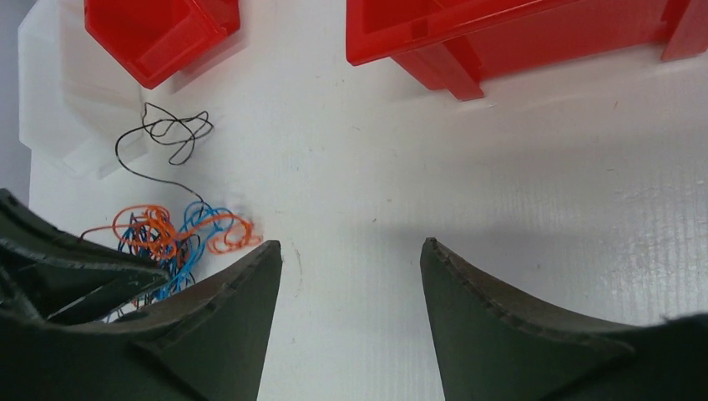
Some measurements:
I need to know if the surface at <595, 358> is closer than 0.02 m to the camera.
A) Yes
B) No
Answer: B
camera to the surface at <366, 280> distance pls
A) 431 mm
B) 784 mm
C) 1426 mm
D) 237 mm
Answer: D
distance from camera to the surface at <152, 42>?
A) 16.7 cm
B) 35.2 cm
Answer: B
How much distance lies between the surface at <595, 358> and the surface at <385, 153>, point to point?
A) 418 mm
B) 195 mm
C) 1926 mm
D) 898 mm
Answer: B
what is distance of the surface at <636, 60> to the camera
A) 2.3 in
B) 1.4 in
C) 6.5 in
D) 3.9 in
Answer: C
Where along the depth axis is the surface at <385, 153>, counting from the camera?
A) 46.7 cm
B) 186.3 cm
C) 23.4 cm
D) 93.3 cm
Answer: C
